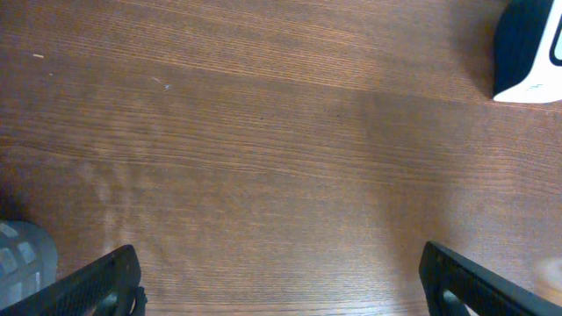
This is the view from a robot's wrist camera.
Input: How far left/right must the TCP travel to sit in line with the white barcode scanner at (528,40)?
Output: 25.9 centimeters to the right
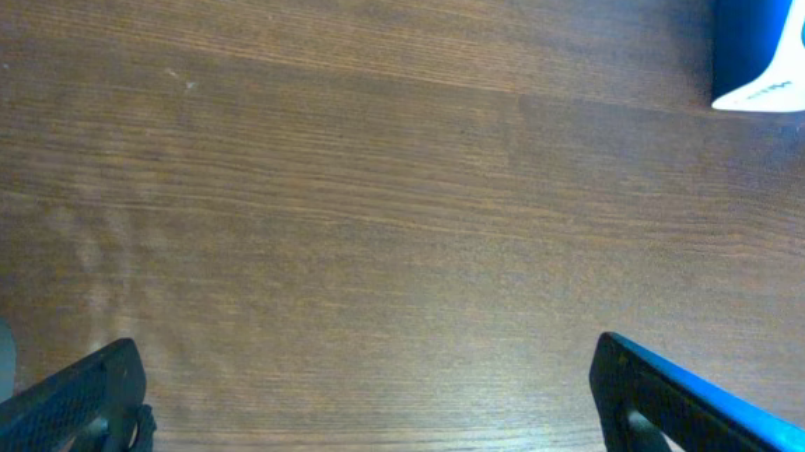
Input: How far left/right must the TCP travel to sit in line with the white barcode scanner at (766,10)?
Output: 26.3 centimeters to the right
